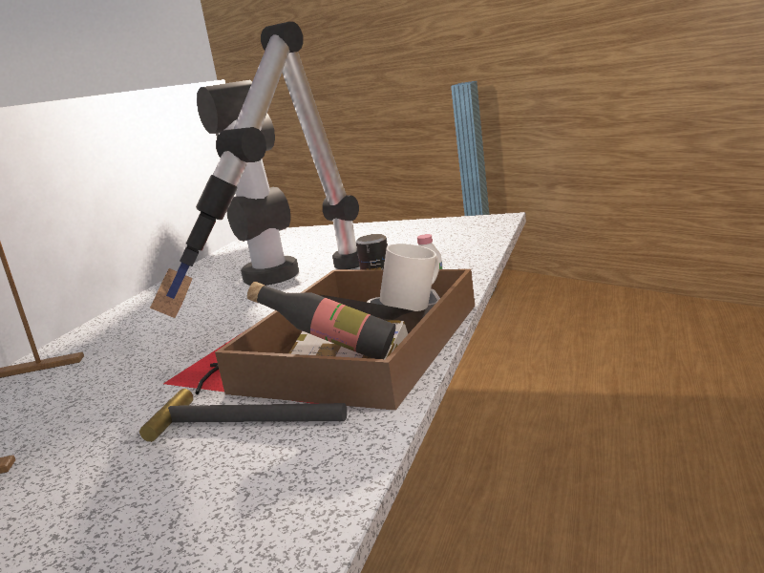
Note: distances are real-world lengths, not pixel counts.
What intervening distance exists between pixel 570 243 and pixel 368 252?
8.128 ft

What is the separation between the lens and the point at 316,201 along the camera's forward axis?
5.227 meters

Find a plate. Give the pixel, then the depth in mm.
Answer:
(371,307), 1053 mm

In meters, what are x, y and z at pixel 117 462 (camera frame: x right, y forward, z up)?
(-0.363, 0.905, -0.242)

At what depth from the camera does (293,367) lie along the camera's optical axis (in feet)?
3.214

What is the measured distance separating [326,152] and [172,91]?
606mm

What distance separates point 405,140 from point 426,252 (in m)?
3.249

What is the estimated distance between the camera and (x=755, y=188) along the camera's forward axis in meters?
2.830

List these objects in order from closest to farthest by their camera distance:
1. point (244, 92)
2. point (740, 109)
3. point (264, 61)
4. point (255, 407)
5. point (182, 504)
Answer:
1. point (182, 504)
2. point (255, 407)
3. point (264, 61)
4. point (244, 92)
5. point (740, 109)

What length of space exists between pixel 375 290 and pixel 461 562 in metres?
0.857

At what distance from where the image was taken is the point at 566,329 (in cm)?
304.0

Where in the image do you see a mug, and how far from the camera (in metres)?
(408, 276), 1.102 metres

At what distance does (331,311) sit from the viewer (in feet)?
3.209

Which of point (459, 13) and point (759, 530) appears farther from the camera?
point (459, 13)

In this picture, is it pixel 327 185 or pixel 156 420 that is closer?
pixel 156 420

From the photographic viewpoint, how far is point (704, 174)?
296.8cm

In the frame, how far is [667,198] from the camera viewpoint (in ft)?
10.267

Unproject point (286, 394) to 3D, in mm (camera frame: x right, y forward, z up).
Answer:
(-146, 1005, -165)

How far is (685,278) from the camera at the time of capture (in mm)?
3189
